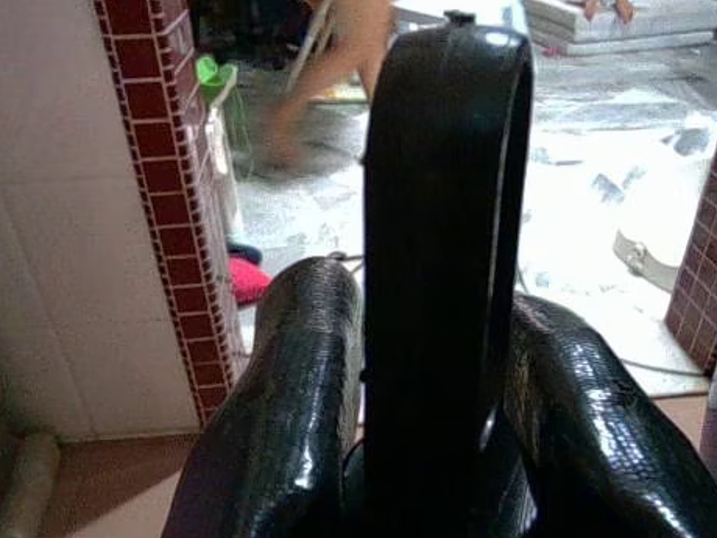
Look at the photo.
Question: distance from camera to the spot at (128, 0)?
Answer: ~74.0 cm

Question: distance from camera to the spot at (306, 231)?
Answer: ~171.6 cm

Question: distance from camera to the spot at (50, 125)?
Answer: ~82.6 cm

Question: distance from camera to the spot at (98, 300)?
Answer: ~96.9 cm

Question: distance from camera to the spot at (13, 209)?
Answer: ~88.6 cm

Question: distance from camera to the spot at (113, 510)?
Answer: ~101.2 cm

